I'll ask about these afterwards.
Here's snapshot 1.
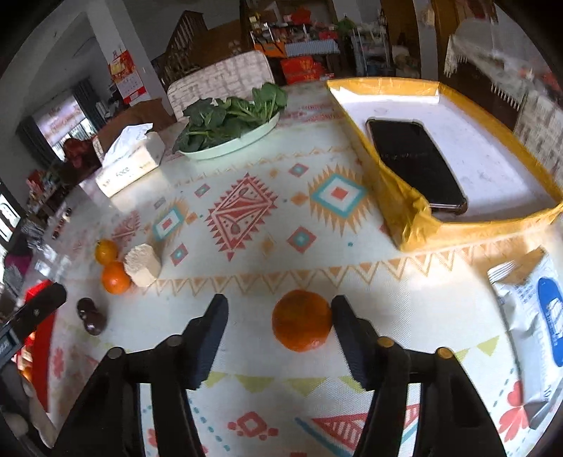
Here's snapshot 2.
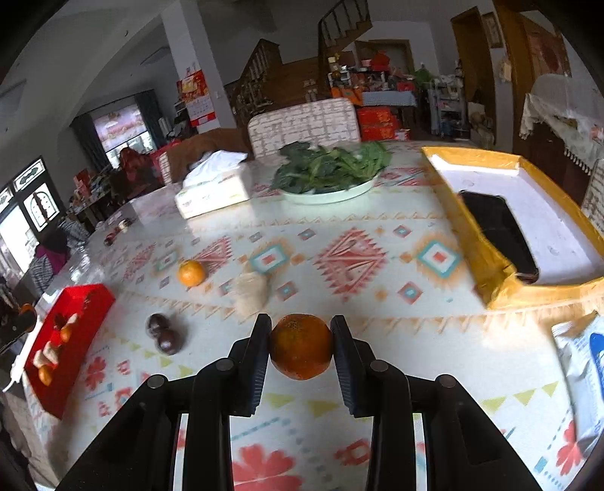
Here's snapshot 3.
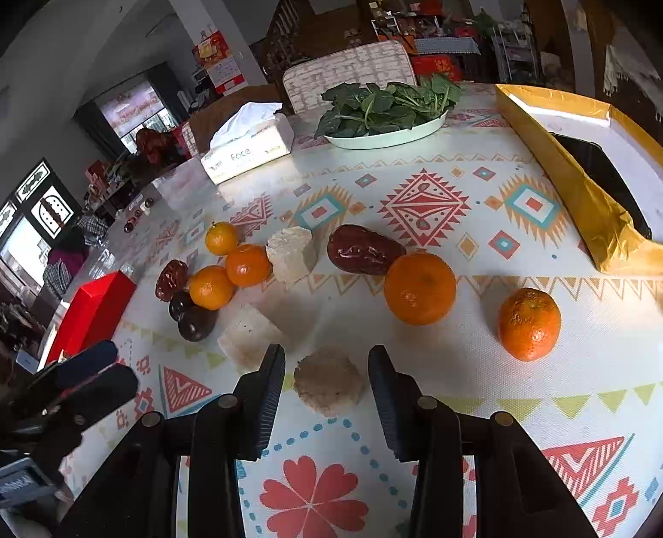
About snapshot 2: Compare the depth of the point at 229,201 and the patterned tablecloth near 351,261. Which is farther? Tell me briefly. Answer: The point at 229,201 is the farther one.
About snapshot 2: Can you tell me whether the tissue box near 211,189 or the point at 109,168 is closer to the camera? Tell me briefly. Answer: The tissue box near 211,189 is closer.
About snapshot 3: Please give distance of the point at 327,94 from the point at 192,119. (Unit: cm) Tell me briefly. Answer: ~81 cm
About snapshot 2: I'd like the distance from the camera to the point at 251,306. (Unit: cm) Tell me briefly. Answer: Roughly 20 cm from the viewpoint.
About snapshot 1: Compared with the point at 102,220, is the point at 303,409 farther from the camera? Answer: no
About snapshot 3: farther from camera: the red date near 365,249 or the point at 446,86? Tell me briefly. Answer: Farther: the point at 446,86
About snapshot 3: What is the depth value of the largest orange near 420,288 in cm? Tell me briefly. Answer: Close to 12 cm.
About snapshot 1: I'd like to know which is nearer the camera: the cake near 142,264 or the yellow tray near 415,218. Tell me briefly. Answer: That's the yellow tray.
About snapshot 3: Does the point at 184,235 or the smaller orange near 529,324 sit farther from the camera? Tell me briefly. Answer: The point at 184,235, by depth.
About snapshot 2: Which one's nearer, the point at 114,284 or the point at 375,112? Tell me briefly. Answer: Going with the point at 114,284.
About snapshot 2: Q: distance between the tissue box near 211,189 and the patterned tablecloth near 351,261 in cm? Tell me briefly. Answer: They're about 29 cm apart.
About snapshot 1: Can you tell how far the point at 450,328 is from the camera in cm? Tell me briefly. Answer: Somewhere near 9 cm.
